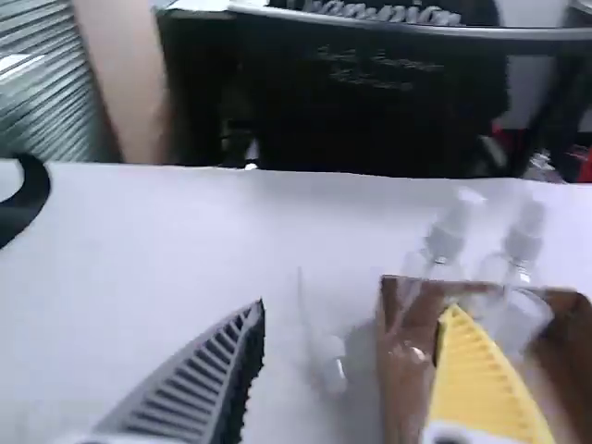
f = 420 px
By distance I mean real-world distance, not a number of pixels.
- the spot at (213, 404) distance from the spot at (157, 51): 145.7 centimeters.
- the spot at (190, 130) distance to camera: 169.6 centimeters.
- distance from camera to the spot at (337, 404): 29.9 centimeters.
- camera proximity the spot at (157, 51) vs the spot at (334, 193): The spot at (334, 193).
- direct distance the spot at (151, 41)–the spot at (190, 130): 44.3 centimeters.
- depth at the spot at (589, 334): 30.8 centimeters.
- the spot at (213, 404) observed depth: 8.5 centimeters.
